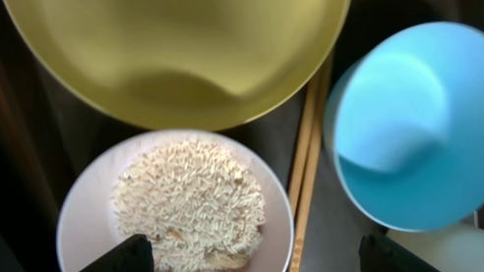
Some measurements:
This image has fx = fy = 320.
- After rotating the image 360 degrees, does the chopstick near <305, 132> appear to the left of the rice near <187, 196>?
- No
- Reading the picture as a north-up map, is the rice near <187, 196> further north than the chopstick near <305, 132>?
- No
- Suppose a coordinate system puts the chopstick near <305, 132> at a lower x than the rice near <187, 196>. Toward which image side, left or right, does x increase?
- Left
